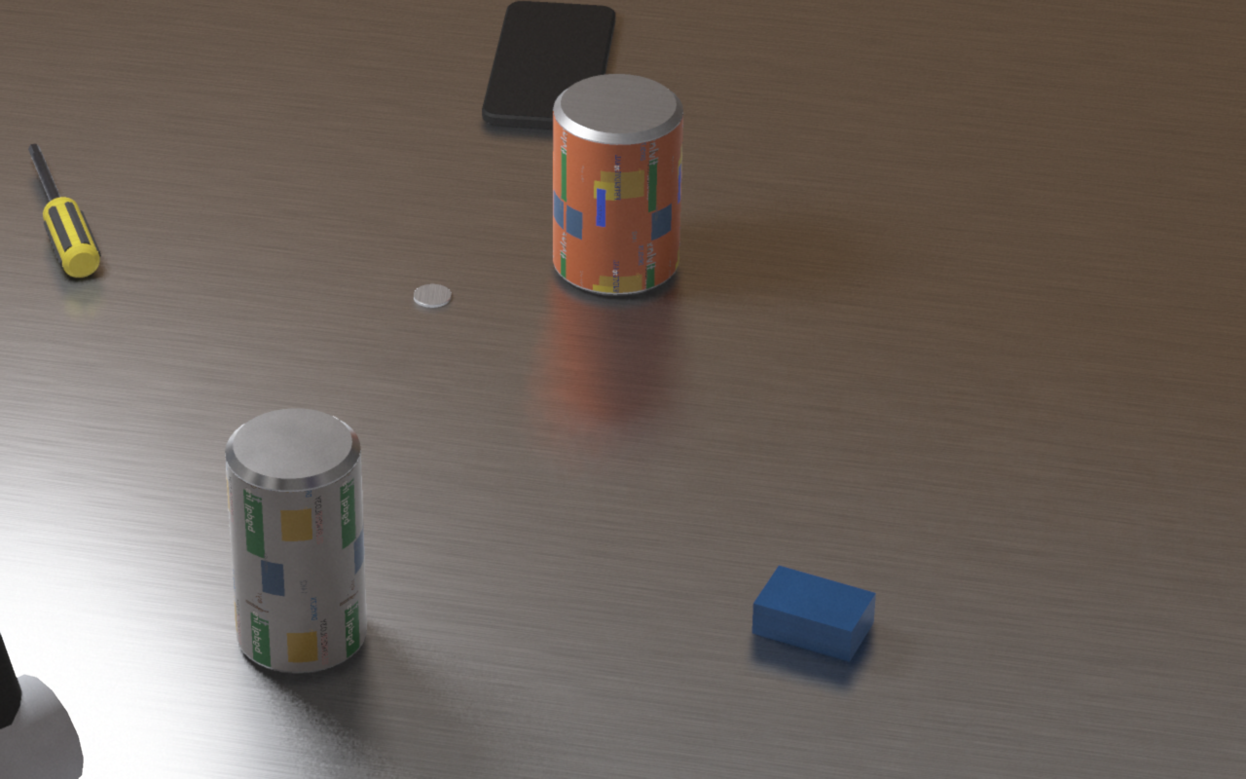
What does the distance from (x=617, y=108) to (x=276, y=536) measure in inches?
16.05

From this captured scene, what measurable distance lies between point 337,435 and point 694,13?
67.8cm

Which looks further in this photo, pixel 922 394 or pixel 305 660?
pixel 922 394

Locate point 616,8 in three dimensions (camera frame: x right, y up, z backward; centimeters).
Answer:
(-0.4, 25.0, -233.9)

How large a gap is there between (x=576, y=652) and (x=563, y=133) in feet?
1.152

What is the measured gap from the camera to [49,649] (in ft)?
5.891

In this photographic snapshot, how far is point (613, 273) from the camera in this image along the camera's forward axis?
2.048m

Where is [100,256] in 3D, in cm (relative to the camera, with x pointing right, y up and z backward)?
(-30.3, 7.7, -206.8)

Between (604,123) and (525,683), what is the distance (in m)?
0.376

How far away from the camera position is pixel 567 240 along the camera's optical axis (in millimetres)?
2051

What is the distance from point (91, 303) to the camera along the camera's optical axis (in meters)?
2.049

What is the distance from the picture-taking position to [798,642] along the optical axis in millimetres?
1804

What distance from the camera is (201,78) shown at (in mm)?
2257

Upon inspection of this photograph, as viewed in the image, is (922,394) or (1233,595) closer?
(1233,595)

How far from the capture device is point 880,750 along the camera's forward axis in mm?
1742

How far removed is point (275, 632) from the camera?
1.764 m

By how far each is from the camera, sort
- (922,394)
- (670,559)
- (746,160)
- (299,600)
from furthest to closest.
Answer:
1. (746,160)
2. (922,394)
3. (670,559)
4. (299,600)
